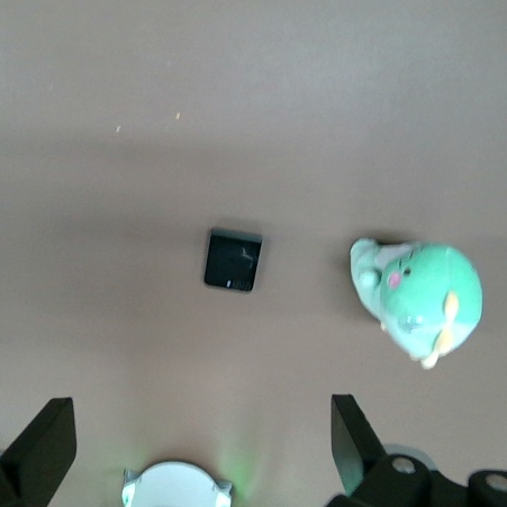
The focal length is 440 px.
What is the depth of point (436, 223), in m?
0.586
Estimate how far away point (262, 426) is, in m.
0.708
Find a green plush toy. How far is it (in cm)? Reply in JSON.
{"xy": [421, 288], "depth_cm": 44.1}
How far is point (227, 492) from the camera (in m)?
0.747
